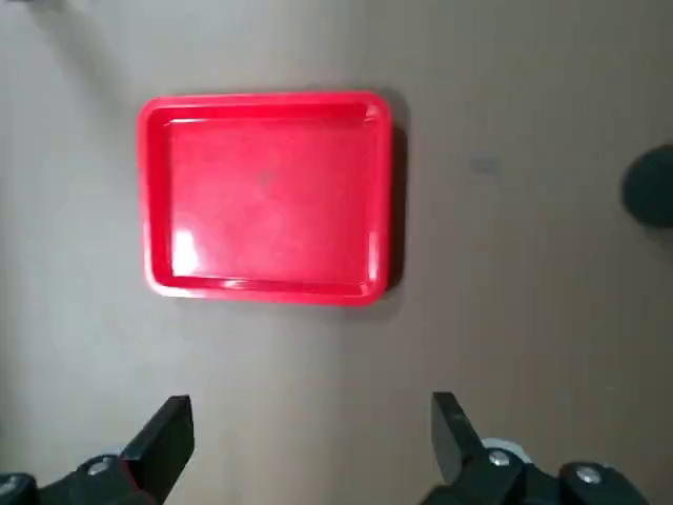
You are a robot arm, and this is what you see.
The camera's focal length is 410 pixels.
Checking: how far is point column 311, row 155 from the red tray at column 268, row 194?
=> 7.8 cm
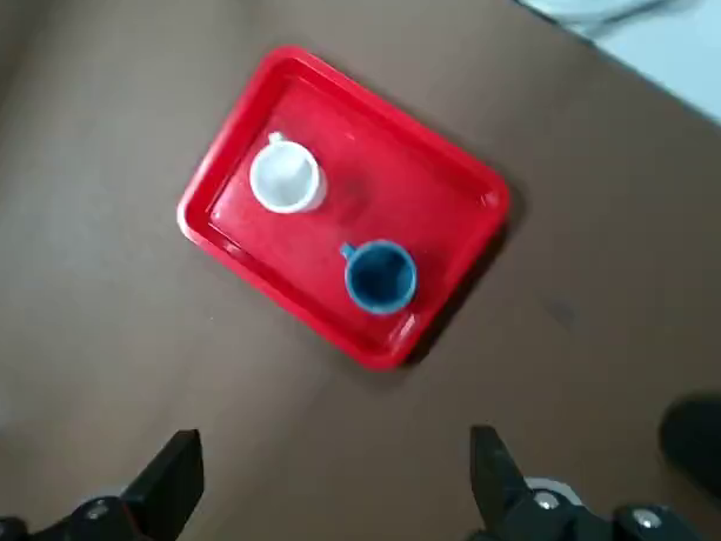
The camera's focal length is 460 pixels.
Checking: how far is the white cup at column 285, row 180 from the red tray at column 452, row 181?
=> 19.3 cm
